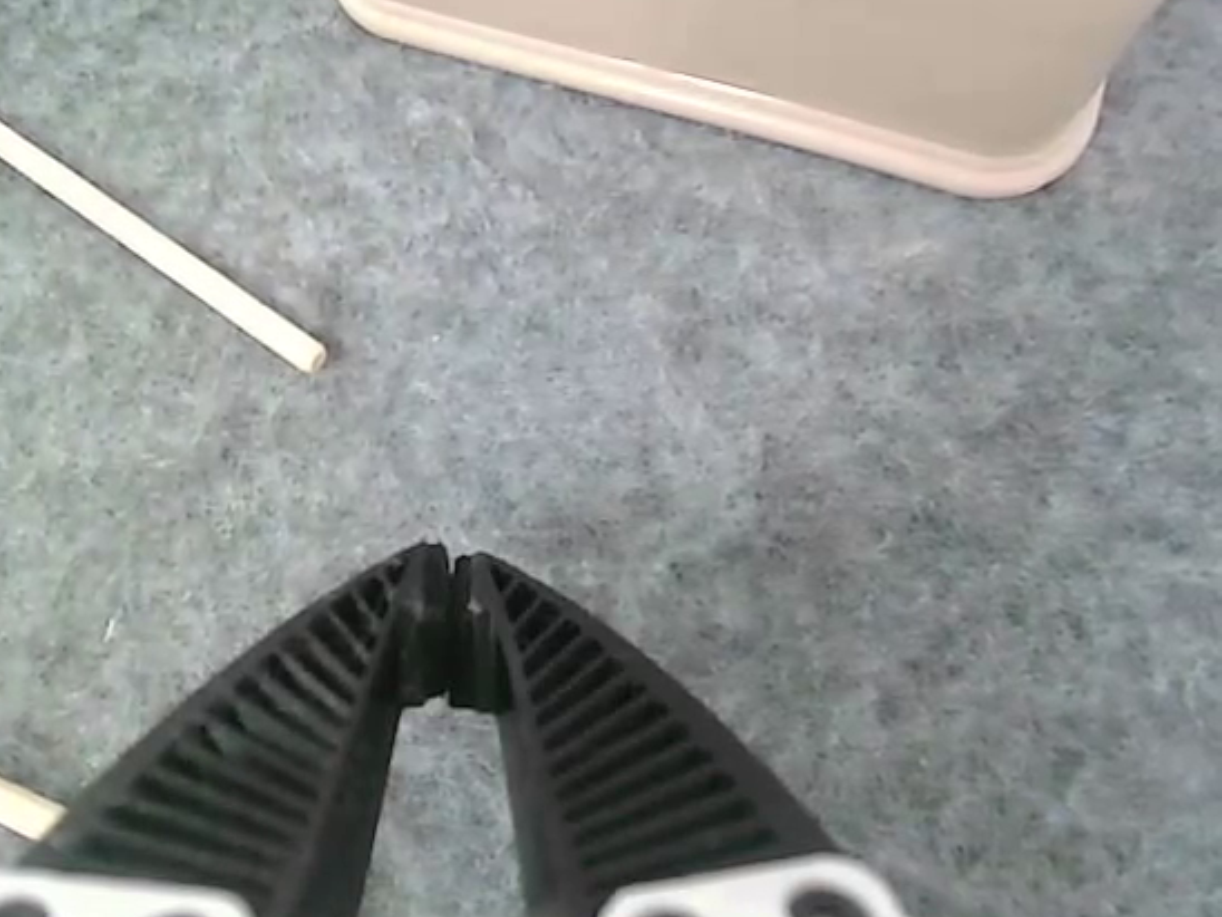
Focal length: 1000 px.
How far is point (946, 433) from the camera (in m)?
0.163
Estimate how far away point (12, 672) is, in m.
0.163
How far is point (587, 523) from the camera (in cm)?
16.3
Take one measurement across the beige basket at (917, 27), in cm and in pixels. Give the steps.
Real size ≈ 12.7 cm
Edge pixels: (386, 36), (1129, 36)
Apparent size = 1129 - 386 = 743 px
